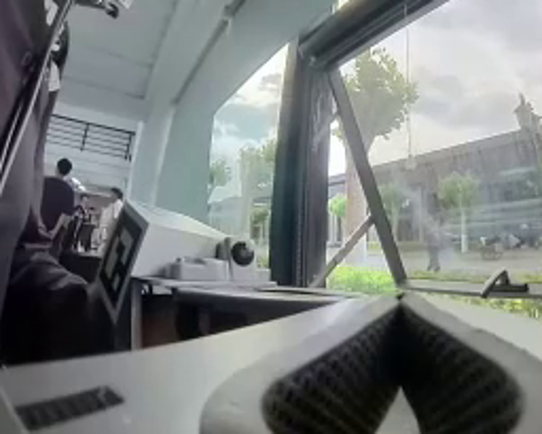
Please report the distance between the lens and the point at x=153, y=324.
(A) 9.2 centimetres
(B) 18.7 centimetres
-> (B)
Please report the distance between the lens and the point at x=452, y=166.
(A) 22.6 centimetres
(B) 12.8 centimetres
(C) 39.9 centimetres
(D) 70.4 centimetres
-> (D)
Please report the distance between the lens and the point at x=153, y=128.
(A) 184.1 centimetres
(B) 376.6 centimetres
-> (B)
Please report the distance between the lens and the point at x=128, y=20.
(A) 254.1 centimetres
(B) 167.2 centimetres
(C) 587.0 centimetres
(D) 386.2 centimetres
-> (A)
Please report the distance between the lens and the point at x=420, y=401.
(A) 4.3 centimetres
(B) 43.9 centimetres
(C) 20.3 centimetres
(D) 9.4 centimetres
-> (D)
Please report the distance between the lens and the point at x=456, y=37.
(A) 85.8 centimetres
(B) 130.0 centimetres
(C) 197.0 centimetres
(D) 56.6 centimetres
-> (D)
